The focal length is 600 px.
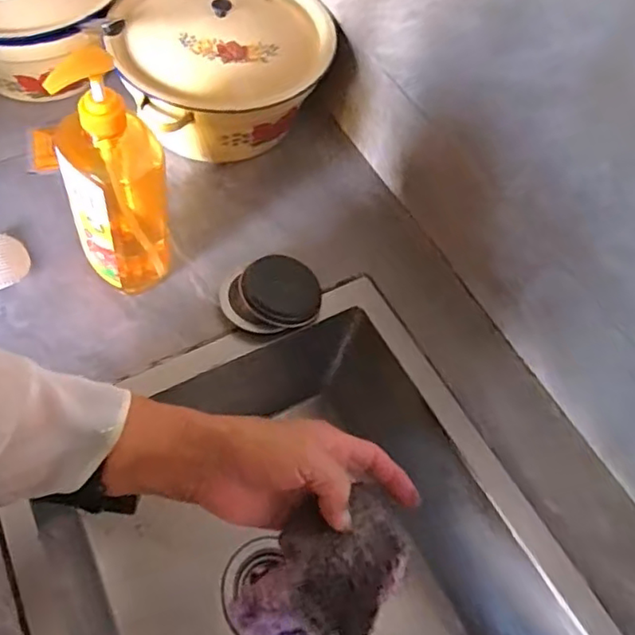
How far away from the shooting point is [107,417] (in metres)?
0.333

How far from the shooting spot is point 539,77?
1.557ft

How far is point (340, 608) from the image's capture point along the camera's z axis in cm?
37.7

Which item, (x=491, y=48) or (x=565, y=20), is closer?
(x=565, y=20)

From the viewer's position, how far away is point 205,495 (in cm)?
36.2

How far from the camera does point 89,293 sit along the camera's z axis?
58.8 cm

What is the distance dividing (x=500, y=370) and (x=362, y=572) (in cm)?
30.5

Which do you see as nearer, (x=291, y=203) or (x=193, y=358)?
(x=193, y=358)

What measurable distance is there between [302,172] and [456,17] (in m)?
0.257

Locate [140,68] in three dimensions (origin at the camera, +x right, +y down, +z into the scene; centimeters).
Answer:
(-18.6, -26.2, 57.7)

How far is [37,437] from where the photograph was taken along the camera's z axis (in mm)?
312

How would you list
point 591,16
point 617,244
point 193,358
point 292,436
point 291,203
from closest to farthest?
point 292,436, point 591,16, point 617,244, point 193,358, point 291,203

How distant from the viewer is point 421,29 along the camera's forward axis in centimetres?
56.0

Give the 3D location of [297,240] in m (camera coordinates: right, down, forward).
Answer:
(-0.027, -0.088, 0.657)

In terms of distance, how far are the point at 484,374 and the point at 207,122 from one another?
369 millimetres

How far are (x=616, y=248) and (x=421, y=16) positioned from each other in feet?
0.869

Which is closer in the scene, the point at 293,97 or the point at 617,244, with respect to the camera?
the point at 617,244

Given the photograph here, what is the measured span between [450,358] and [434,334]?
1.11 inches

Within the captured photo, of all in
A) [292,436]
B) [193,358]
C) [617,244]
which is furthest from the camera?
[193,358]

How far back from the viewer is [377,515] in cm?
38.0

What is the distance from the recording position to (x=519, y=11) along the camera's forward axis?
1.519ft

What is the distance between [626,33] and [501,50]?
4.18 inches

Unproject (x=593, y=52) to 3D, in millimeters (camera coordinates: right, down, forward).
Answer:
(184, -184, 429)
